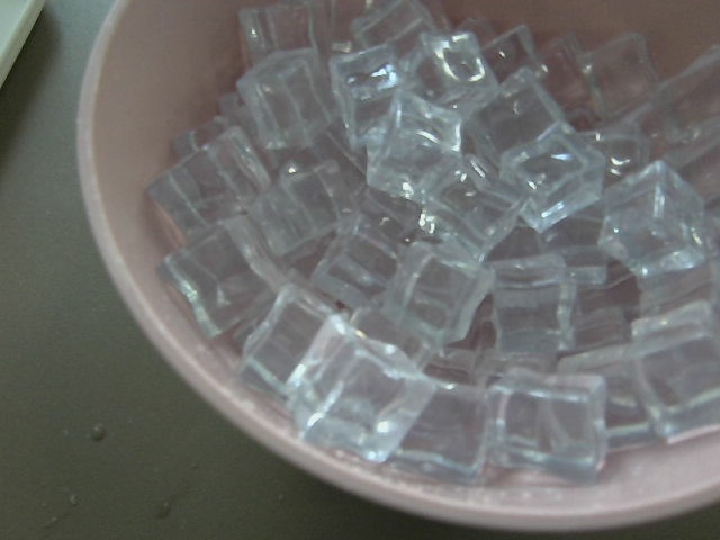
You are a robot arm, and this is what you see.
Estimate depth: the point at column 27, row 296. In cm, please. Measured from the camera, the point at column 27, row 296 is 22.6 cm away.
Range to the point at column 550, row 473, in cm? Measured from the camera, the point at column 550, row 473 is 16.1 cm away.
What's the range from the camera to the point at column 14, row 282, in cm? In camera coordinates, the point at column 14, row 282 has a depth of 22.8 cm.
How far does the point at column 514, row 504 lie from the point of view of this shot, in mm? The range from the camera to the point at column 514, row 504 is 149 mm.
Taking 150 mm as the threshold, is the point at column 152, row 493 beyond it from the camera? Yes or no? yes
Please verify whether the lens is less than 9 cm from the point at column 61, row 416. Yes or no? no
